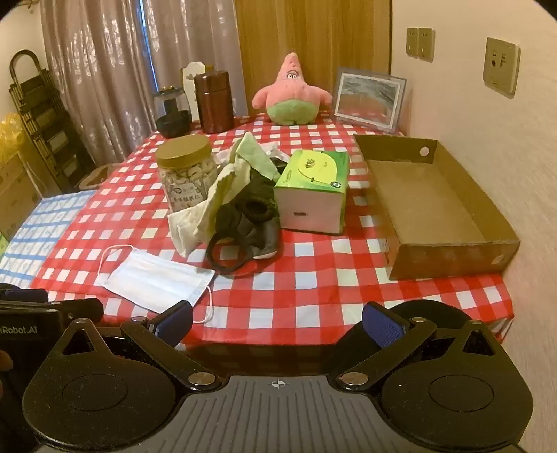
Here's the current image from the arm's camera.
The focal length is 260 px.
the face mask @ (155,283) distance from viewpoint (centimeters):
33.8
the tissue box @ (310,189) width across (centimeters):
9.5
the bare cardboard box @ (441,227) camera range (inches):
14.6
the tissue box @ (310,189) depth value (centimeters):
33.6
